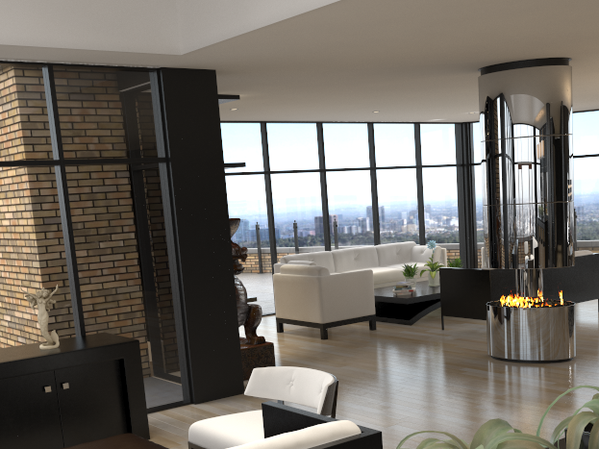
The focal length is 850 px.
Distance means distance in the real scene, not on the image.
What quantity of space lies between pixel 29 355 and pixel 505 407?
344 centimetres

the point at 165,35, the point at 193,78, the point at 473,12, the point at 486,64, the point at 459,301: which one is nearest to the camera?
the point at 473,12

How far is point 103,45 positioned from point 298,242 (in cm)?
683

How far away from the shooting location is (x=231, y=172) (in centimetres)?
1204

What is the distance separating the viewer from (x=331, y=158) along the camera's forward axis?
13.1 m

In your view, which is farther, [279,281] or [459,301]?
[279,281]

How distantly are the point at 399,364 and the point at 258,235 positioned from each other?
15.2 feet

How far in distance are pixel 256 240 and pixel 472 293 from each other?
12.5ft

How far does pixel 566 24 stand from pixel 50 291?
4.22 metres

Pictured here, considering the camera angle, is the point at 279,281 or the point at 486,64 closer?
the point at 486,64

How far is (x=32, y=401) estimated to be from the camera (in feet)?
18.9

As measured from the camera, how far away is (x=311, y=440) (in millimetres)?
3127

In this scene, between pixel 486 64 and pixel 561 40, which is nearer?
pixel 561 40

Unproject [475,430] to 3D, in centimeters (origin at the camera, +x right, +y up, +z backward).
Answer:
(122, -142, -571)

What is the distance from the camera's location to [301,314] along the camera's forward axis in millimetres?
10216

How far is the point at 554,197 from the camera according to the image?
7607 millimetres

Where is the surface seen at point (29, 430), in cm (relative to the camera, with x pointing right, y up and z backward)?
(-182, -138, -575)

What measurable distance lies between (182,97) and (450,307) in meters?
4.29

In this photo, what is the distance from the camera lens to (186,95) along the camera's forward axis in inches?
282

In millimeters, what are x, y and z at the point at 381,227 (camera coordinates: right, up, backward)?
(1306, -46, -13649)

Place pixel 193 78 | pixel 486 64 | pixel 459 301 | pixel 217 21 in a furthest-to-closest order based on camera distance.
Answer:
pixel 459 301 → pixel 486 64 → pixel 193 78 → pixel 217 21

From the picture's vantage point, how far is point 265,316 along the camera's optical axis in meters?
12.2

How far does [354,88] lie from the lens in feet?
29.9
